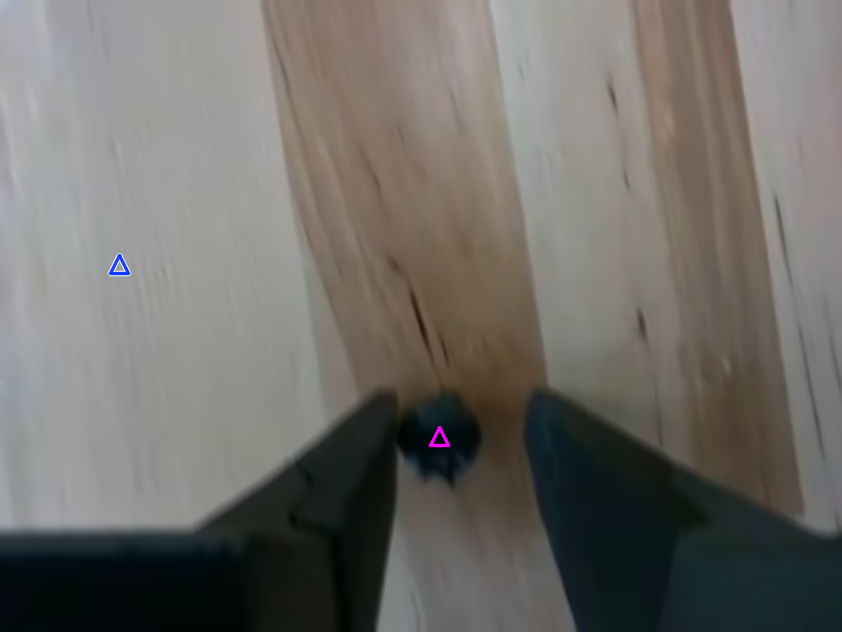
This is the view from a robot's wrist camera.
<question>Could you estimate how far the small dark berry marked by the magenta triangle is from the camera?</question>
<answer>10.3 centimetres.</answer>
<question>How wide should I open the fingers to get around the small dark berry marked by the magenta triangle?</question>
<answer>1.4 centimetres.</answer>
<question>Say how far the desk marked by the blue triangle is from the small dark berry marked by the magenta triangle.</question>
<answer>7.1 centimetres.</answer>
